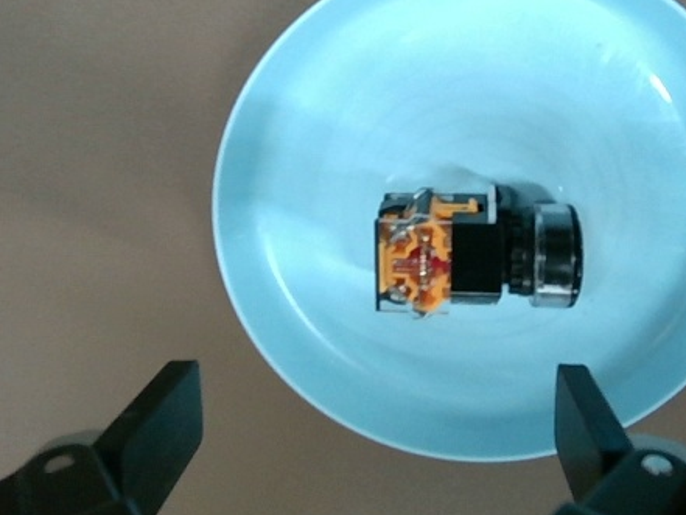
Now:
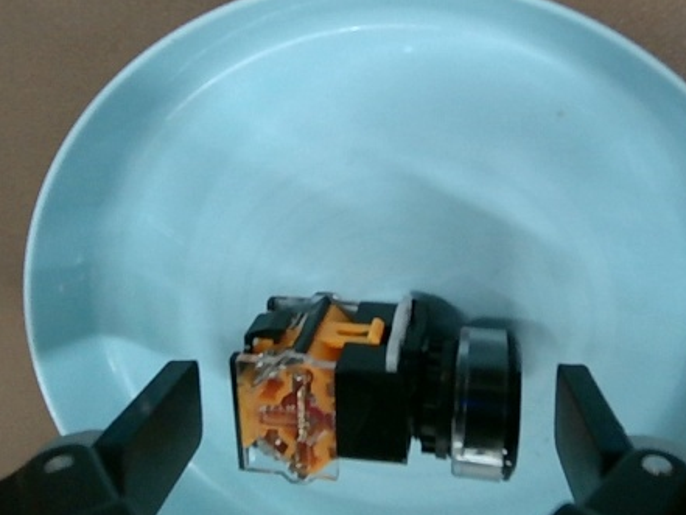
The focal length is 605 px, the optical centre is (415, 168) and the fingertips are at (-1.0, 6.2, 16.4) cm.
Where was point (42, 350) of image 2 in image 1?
[223, 222]
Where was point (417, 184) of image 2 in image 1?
[497, 100]
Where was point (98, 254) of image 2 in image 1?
[265, 161]
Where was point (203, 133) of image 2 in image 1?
[342, 69]
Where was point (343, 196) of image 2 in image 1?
[442, 111]
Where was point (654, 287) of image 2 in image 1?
[668, 173]
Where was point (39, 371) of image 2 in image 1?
[221, 241]
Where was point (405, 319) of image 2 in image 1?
[494, 195]
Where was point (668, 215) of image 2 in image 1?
[677, 119]
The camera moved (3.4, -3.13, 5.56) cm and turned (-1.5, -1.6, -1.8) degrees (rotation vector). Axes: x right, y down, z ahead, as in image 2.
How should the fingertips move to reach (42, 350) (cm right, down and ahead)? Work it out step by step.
In image 1: (223, 222)
Lens distortion: small
Without the rotation = (223, 222) rotated by (1.5, 1.6, 1.8) degrees = (240, 200)
Shift in x = 240 - 42 = 198 px
Pixels from centre = 240 - 415 = -175 px
Depth = (focal length * move right - pixels from centre * move ahead) / shift = (605 * 3.4 - (-175) * 5.56) / 198 = (2057 - (-973)) / 198 = 3030 / 198 = 15.3 cm
Right of the camera = (x - centre x) * depth / focal length = (42 - 415) * 15.3 / 605 = -9.4 cm
Down from the camera = (y - centre y) * depth / focal length = (350 - 168) * 15.3 / 605 = 4.6 cm
Offset = (right, down, depth) - fingertips = (-9.4, 4.6, 15.3) - (-1.0, 6.2, 16.4) = (-8.4, -1.6, -1.1) cm
Between the fingers? no
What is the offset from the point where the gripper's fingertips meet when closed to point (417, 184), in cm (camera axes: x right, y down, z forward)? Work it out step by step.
In image 1: (497, 100)
Lens distortion: small
Without the rotation = (497, 100) rotated by (1.5, 1.6, 1.8) degrees = (517, 86)
Shift in x = 517 - 417 = 100 px
Pixels from centre = 517 - 415 = 102 px
Depth = (focal length * move right - pixels from centre * move ahead) / shift = (605 * 3.4 - 102 * 5.56) / 100 = (2057 - 567.12) / 100 = 1489.88 / 100 = 14.9 cm
Right of the camera = (x - centre x) * depth / focal length = (417 - 415) * 14.9 / 605 = 0.0 cm
Down from the camera = (y - centre y) * depth / focal length = (184 - 168) * 14.9 / 605 = 0.4 cm
Offset = (right, down, depth) - fingertips = (0.0, 0.4, 14.9) - (-1.0, 6.2, 16.4) = (1.0, -5.8, -1.5) cm
Between the fingers? no
